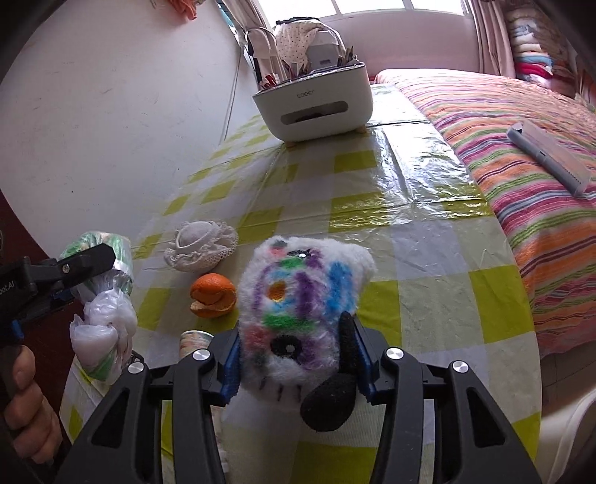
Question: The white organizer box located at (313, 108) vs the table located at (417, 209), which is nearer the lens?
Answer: the table

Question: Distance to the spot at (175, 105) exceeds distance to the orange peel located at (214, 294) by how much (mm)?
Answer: 503 mm

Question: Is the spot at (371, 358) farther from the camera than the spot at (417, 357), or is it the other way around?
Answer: the spot at (417, 357)

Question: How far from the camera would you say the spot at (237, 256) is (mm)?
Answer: 227 mm

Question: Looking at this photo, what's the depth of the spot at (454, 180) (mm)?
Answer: 198 mm

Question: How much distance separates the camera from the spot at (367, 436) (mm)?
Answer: 91 mm

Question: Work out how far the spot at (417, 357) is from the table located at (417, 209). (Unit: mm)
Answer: 134 mm

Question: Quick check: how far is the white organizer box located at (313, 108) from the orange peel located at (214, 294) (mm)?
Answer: 312 mm

